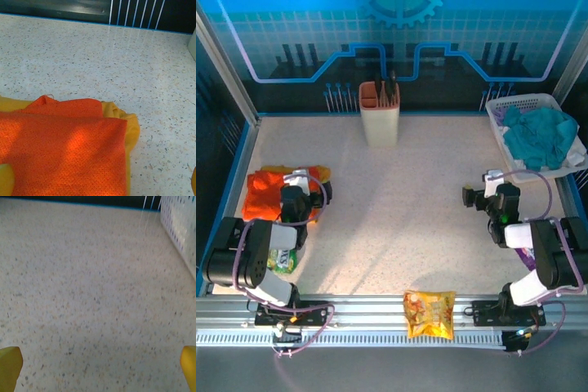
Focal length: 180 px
Which way should I jog the tool to line it up with the yellow t-shirt @ (132, 126), left or right? Right.
The orange t-shirt @ (45, 156): left or right of the hand? Left.
What forward distance along the gripper's pointing direction separates the fingertips from the orange t-shirt @ (45, 156), in centimeters? Approximately 2.3 centimetres.
Still short of the yellow t-shirt @ (132, 126) after the jaws advance 4 centimetres straight ahead? Yep.
